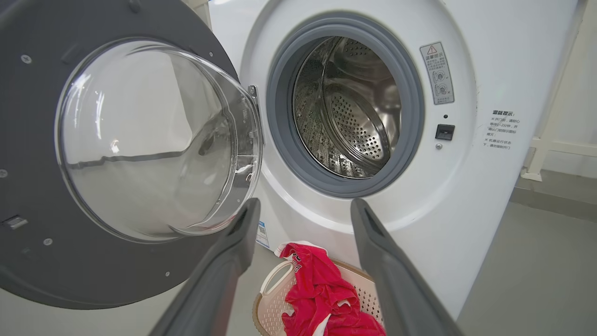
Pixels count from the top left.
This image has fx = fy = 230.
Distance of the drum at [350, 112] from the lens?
737 mm
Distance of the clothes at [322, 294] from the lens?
487 mm
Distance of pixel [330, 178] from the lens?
533 mm
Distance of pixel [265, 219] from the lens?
667 mm
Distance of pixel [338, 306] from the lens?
468 mm
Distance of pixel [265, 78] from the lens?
500 mm
